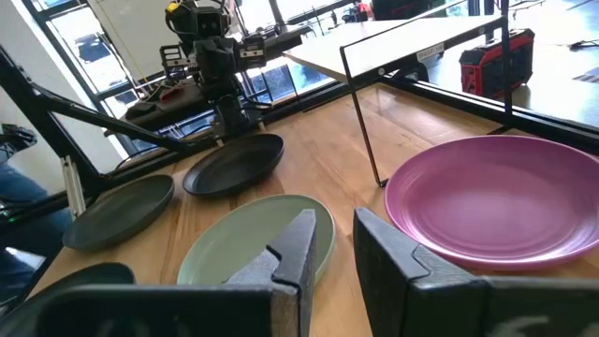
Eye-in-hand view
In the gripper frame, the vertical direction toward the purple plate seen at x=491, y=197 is down.
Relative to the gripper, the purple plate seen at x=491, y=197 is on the right.
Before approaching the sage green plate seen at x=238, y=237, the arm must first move 0.10 metres to the left and 0.17 metres down.
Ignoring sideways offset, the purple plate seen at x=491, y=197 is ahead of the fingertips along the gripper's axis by 0.19 metres.
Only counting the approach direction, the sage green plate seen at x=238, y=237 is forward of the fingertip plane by 0.25 metres.
